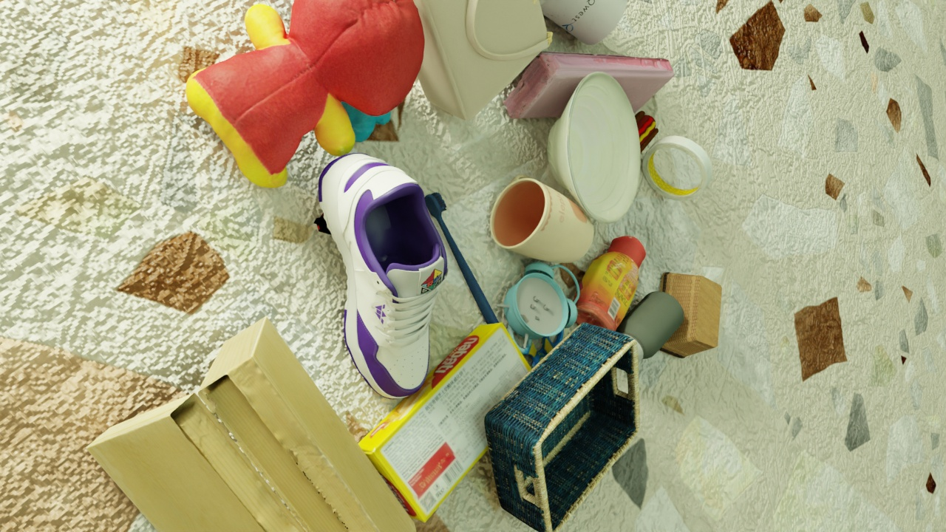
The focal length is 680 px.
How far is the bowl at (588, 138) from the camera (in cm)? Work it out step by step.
Edge pixels: (597, 72), (597, 222)
Actual span across the view ~ 18.0 cm
Apparent span = 222 - 72 = 150 px
Depth = focal length * actual span / apparent span = 680 * 18.0 / 150 = 81.6 cm
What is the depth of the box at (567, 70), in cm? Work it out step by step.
Edge pixels: (515, 85), (670, 78)
Actual span across the view ~ 19.6 cm
Apparent span = sqrt((670 - 515)**2 + (85 - 78)**2) = 155 px
Depth = focal length * actual span / apparent span = 680 * 19.6 / 155 = 86.0 cm
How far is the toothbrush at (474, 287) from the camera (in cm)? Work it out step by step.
Edge pixels: (430, 194), (495, 323)
Actual span across the view ~ 15.9 cm
Apparent span = sqrt((495 - 430)**2 + (323 - 194)**2) = 144 px
Depth = focal length * actual span / apparent span = 680 * 15.9 / 144 = 75.1 cm
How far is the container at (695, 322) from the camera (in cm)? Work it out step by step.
Edge pixels: (686, 273), (686, 357)
Actual span across the view ~ 11.4 cm
Apparent span = 357 - 273 = 84 px
Depth = focal length * actual span / apparent span = 680 * 11.4 / 84 = 92.3 cm
